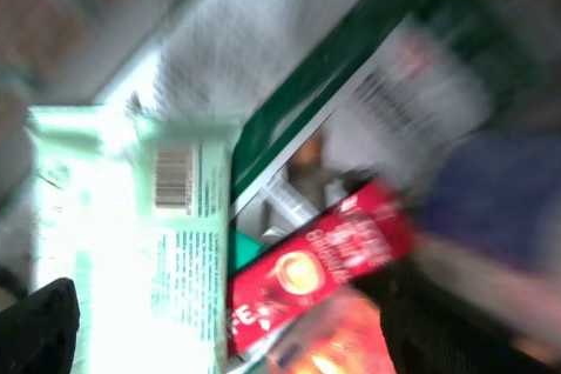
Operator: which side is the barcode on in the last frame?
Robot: left
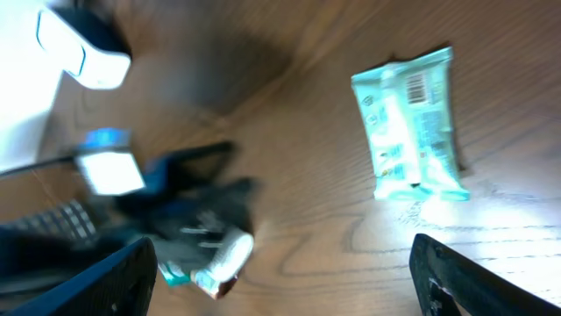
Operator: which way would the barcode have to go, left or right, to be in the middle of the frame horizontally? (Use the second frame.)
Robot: left
